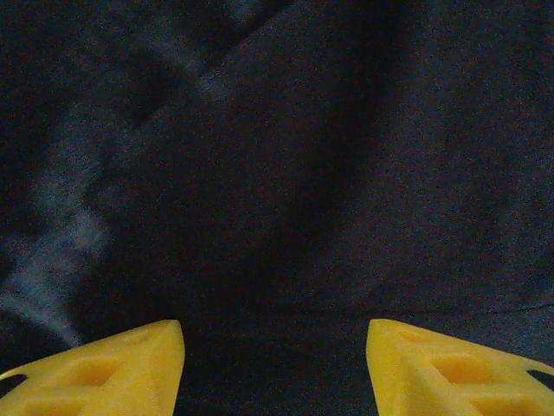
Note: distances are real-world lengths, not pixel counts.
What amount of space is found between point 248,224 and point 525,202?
0.441 feet

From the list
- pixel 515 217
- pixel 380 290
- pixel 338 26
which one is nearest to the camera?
pixel 338 26

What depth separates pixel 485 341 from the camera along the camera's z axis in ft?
0.524

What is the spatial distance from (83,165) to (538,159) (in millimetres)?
182

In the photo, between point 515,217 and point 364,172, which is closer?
point 364,172

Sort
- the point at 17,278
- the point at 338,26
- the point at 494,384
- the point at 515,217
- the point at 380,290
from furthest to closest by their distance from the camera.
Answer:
1. the point at 515,217
2. the point at 380,290
3. the point at 338,26
4. the point at 17,278
5. the point at 494,384

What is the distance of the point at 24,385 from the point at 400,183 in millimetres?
118

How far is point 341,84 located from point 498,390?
0.087 metres

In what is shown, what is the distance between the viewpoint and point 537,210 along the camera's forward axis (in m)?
0.156

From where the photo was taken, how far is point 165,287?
0.326 feet

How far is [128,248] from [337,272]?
0.069 meters

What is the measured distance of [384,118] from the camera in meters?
0.114

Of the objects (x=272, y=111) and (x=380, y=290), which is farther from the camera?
(x=380, y=290)

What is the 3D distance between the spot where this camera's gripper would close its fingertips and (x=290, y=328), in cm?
3.1

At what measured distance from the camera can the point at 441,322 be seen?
152 millimetres

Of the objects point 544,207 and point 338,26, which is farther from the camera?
point 544,207

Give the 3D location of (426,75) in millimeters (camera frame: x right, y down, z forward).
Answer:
(56, -48, 122)

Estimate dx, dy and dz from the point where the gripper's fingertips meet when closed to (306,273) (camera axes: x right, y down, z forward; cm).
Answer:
(1.1, -1.3, 2.3)

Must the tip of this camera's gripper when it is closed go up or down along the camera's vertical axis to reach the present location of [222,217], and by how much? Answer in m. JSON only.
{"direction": "up", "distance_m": 0.033}

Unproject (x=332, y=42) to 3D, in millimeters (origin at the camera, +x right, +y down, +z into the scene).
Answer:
(19, -51, 103)

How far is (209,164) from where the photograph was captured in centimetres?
9.8

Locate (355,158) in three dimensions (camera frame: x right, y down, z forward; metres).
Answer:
(0.028, -0.017, 0.113)

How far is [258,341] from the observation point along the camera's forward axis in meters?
0.118

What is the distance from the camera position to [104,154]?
87 millimetres

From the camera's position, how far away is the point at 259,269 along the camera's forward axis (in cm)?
10.9

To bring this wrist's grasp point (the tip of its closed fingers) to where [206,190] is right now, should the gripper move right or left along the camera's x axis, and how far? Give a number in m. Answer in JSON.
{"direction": "left", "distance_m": 0.020}

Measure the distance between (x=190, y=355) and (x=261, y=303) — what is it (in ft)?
0.089
